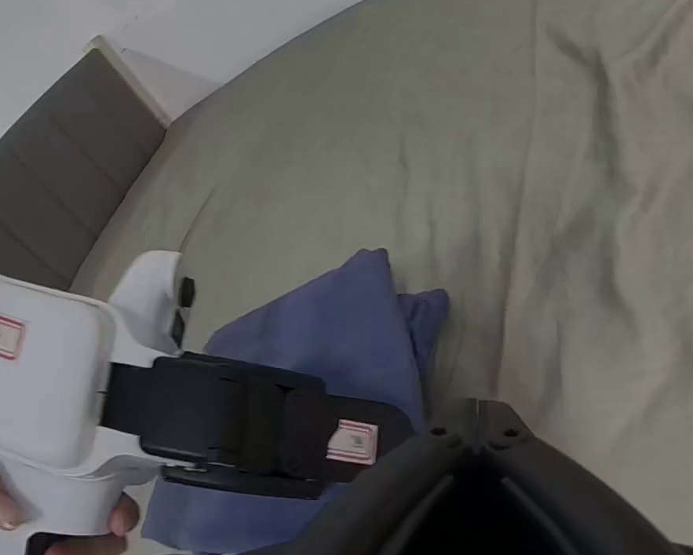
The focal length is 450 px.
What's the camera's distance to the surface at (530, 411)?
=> 22.2 centimeters.
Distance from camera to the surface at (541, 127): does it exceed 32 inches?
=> No.
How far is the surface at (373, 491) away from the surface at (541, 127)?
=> 34.5 centimeters.
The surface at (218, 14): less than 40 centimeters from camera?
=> No.
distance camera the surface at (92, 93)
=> 111.5 centimeters.
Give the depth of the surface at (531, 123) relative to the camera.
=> 34.5 centimeters.
